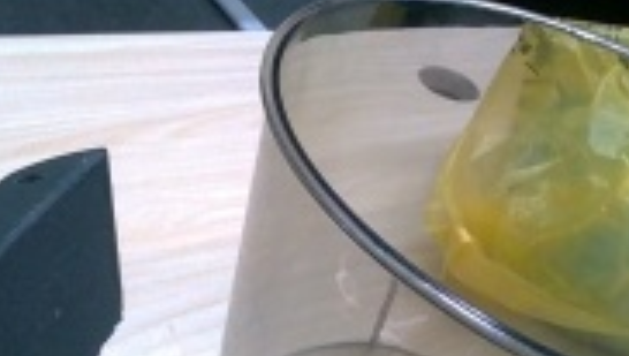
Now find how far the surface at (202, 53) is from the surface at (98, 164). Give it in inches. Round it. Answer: 17in
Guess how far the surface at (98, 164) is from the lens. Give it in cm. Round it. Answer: 9cm
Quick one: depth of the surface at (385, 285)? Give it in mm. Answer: 125mm
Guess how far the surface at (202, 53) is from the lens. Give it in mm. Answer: 501mm
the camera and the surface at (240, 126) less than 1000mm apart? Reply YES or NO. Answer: YES
